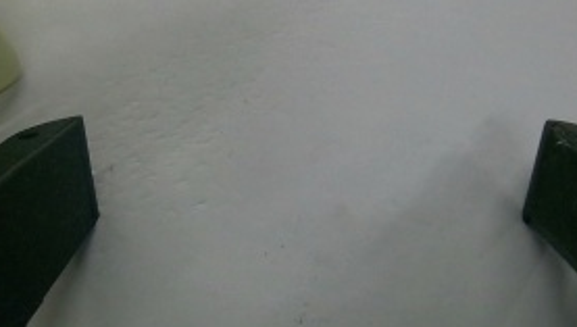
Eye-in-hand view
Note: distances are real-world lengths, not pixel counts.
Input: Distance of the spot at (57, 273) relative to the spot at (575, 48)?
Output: 13.4 centimetres
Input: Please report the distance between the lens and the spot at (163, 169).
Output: 10.2 centimetres
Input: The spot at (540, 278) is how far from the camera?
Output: 9.7 centimetres
